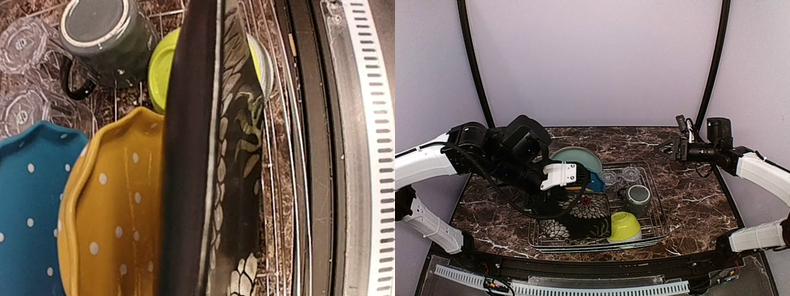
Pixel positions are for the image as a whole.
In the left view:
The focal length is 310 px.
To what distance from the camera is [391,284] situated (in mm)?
284

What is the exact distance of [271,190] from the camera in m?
0.324

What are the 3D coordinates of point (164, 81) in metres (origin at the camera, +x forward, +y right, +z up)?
(0.270, -0.029, 0.059)

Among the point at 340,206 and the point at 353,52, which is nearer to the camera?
the point at 340,206

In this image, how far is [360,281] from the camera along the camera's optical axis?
0.953 ft

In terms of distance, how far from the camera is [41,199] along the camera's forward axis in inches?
9.18

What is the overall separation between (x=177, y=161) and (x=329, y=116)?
30.1 cm

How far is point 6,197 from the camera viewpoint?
0.198 metres

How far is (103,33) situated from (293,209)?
0.837ft

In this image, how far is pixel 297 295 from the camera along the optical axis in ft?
0.989

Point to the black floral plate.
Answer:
(210,157)

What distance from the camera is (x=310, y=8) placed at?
0.349 meters

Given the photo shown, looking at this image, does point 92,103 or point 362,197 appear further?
point 92,103

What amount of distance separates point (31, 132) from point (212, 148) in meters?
0.201

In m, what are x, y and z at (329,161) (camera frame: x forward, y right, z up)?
(0.320, 0.143, -0.014)

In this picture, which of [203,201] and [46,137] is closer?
[203,201]

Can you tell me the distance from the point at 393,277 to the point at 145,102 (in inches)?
13.91

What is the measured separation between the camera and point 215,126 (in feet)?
0.219
